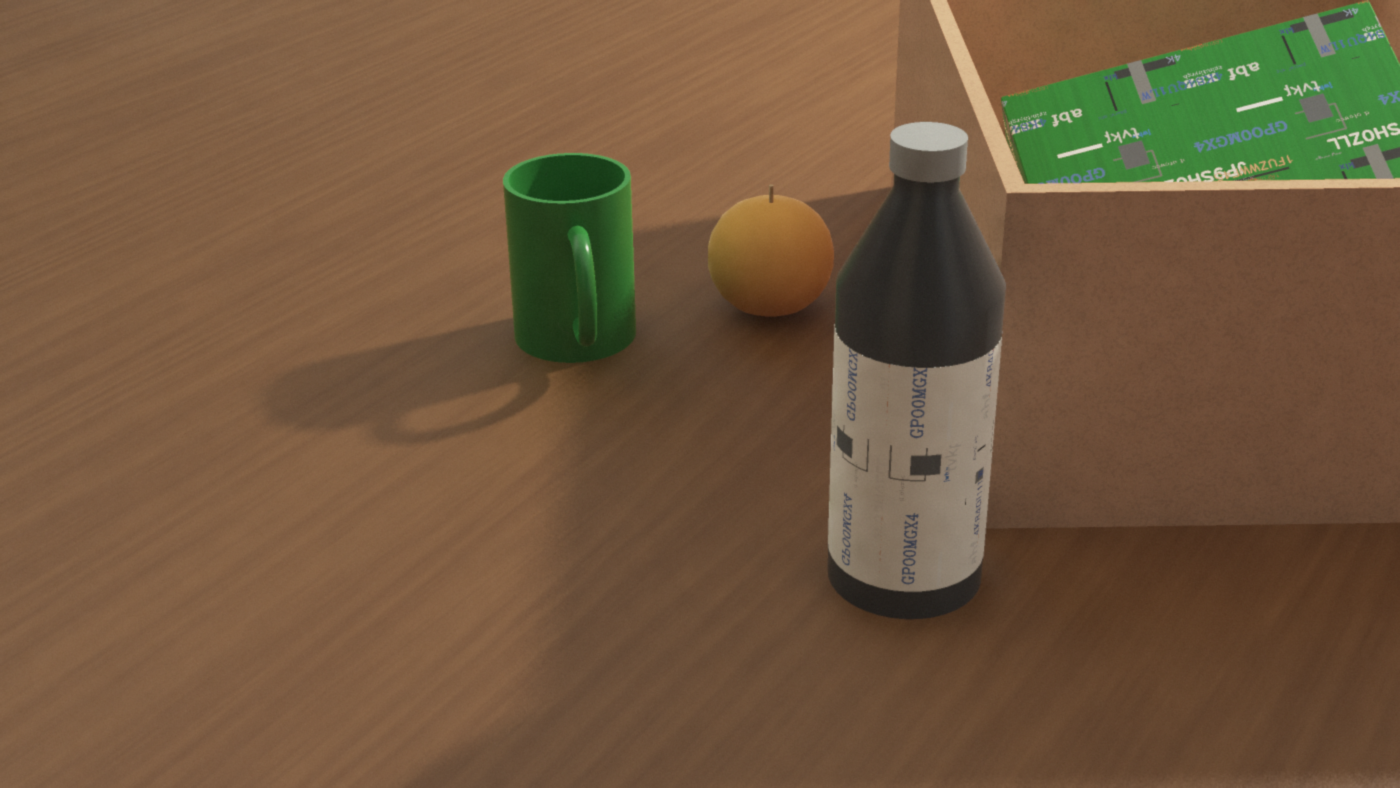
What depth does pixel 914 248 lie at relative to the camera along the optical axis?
2.225 ft

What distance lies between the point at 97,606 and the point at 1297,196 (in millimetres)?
547

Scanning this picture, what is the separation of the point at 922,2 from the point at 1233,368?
0.322 meters

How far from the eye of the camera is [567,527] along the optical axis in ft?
2.677

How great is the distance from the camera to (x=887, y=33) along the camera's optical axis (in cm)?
142.9

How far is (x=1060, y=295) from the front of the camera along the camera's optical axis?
750mm

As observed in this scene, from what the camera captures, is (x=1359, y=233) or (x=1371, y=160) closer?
(x=1359, y=233)

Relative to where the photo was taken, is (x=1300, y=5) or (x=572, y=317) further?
(x=1300, y=5)

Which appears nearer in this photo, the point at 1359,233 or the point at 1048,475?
the point at 1359,233

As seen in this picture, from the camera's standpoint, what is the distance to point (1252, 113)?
910 millimetres

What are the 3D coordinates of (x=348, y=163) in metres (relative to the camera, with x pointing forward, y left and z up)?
(1.203, 0.244, 0.160)

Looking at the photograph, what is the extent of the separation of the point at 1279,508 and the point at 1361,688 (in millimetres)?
118

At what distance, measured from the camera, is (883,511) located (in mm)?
728

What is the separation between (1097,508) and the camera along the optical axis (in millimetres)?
806

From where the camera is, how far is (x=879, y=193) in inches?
45.18

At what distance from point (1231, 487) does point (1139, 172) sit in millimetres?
192

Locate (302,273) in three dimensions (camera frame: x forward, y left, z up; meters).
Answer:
(1.054, 0.241, 0.073)
